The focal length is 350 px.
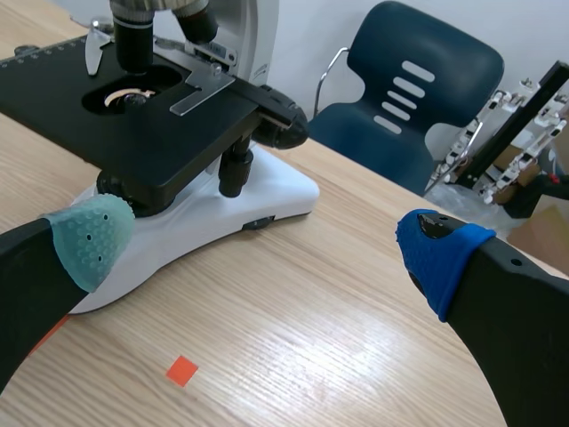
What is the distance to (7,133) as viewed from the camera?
0.398 meters

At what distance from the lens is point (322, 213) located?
0.465m

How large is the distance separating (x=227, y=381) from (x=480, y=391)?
0.866 feet

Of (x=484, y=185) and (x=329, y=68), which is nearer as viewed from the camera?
(x=329, y=68)

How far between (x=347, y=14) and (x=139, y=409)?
48.24 inches

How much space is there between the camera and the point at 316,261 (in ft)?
1.339

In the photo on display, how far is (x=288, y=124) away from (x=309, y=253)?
19.1cm

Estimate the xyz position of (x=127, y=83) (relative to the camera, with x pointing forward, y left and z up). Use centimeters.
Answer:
(23.6, 11.1, 8.8)

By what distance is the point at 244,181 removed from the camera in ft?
1.040

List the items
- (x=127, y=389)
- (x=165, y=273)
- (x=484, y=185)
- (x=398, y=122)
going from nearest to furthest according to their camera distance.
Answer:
(x=127, y=389)
(x=165, y=273)
(x=398, y=122)
(x=484, y=185)

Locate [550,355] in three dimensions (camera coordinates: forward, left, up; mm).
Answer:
(64, -49, -27)

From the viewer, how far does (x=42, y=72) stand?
0.214 metres

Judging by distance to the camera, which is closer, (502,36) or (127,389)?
(127,389)

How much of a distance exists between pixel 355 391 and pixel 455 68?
1.002 meters

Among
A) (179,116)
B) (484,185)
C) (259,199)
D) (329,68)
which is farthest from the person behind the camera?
(484,185)

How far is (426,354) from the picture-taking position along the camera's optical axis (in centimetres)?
36.9

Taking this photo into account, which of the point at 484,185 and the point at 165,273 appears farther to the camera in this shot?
the point at 484,185

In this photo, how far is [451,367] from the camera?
1.204 ft

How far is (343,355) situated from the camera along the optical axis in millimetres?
342

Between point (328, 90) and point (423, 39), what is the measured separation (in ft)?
1.166

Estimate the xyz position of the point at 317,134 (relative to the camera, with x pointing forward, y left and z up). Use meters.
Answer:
(1.125, -0.089, 0.248)

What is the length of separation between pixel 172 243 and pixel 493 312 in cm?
28.2

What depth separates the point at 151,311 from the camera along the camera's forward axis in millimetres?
315
